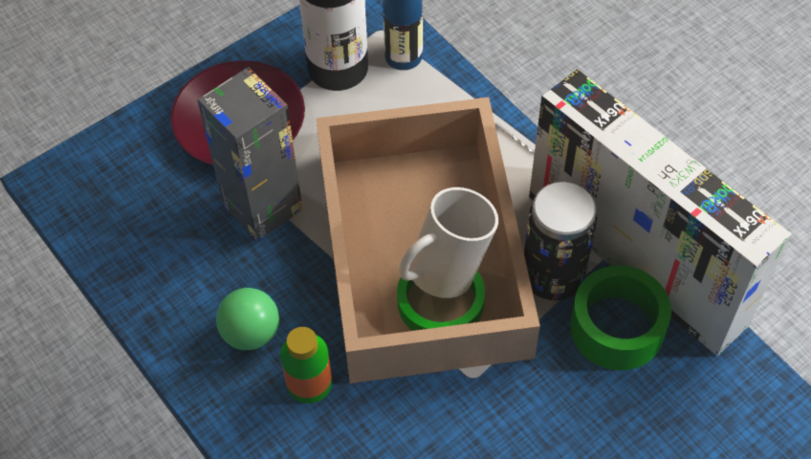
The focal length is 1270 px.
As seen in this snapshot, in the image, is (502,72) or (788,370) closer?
(788,370)

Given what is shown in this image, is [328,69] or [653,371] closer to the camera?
[653,371]

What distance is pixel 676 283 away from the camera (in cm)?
133.2

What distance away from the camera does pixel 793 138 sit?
8.122ft

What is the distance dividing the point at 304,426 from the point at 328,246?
8.72 inches

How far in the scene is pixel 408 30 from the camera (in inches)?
59.56

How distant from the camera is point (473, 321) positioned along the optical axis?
1.367m

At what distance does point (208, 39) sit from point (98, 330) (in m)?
0.692

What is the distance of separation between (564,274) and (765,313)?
104.6cm

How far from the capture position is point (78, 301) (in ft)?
7.552

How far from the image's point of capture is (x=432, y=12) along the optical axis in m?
2.660

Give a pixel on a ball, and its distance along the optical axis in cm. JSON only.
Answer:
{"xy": [247, 318], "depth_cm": 132.2}

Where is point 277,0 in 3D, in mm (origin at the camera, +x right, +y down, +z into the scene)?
(-271, -485, 2684)

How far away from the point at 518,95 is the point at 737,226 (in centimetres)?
134.7

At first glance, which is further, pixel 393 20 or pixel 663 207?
pixel 393 20

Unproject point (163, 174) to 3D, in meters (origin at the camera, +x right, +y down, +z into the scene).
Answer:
(-0.287, -0.065, 1.497)

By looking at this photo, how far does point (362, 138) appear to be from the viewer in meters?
1.466

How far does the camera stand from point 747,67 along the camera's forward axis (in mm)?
2571
